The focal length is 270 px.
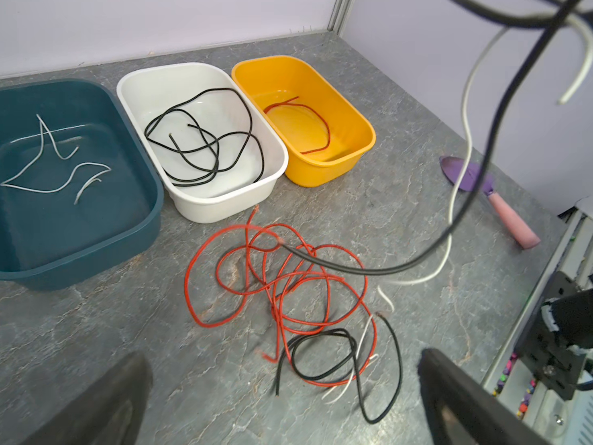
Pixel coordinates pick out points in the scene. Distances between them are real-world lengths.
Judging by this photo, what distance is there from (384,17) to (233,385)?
0.82 metres

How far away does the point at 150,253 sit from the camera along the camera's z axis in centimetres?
31.0

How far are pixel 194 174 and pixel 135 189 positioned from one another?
78 mm

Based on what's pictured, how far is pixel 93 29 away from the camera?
0.44 meters

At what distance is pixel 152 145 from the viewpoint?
0.38 meters

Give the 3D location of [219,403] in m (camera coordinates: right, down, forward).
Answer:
(-0.074, 0.161, 0.259)

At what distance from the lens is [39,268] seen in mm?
213

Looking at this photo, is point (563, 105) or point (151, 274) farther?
point (563, 105)

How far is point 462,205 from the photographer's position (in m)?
0.50

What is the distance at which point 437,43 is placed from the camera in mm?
641

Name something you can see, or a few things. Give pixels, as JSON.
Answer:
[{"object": "black cable", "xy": [489, 143]}]

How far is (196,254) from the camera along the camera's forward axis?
1.057 feet

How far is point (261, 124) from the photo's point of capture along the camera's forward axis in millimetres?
382

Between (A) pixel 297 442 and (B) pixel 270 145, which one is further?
(B) pixel 270 145

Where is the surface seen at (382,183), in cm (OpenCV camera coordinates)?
(14.9, -6.4, 48.2)

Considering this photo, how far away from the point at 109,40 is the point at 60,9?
7.6 centimetres

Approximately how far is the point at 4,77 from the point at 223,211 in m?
0.42

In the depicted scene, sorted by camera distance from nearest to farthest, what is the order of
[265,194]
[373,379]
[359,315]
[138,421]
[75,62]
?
[138,421], [373,379], [359,315], [265,194], [75,62]
